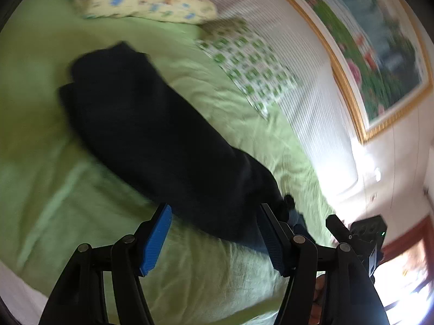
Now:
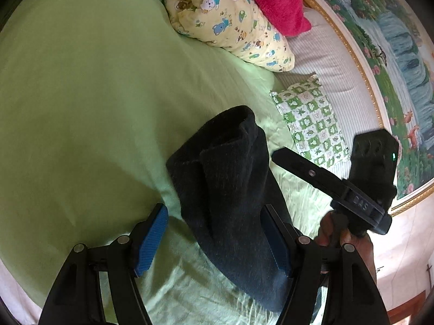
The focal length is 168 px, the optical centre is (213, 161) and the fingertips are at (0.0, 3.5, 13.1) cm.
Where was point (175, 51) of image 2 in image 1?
[77, 32]
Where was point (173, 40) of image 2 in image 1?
[76, 25]
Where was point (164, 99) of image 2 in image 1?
[61, 62]
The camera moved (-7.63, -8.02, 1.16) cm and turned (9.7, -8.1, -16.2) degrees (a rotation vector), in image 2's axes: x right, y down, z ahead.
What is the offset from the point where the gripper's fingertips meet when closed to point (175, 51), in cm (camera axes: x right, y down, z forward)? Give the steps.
In image 1: (77, 32)
Lens distortion: too large to triangulate
Depth ≈ 17.5 cm
Right of the camera ≈ -4.9 cm
Down from the camera ≈ -14.1 cm
Offset = (right, down, depth) − fingertips = (-4.9, -14.1, 17.5) − (0.0, 3.5, 13.1) = (-4.9, -17.6, 4.4) cm
Would closing now pinch that exact spot? no
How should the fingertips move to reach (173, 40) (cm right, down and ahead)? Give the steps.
In image 1: (76, 25)
Lens distortion: too large to triangulate
Depth ≈ 17.8 cm
Right of the camera ≈ -5.5 cm
Down from the camera ≈ -16.5 cm
Offset = (right, down, depth) − fingertips = (-5.5, -16.5, 17.8) − (0.0, 3.5, 13.1) = (-5.5, -20.0, 4.7) cm
Would closing now pinch that exact spot? no
